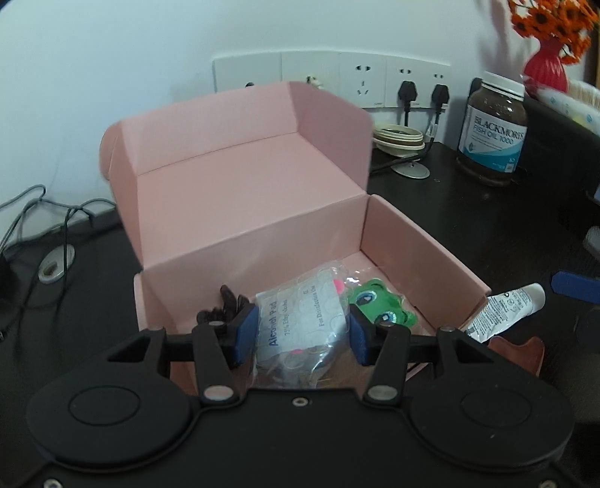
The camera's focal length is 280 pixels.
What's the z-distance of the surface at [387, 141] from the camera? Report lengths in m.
Around 0.388 m
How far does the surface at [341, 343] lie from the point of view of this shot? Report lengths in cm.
Around 12.3 cm
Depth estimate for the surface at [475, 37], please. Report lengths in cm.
Around 36.7 cm
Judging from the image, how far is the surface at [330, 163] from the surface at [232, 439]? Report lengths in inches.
Around 8.5 in
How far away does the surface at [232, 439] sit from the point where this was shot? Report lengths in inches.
Around 1.8 in
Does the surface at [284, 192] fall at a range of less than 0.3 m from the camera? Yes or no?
Yes
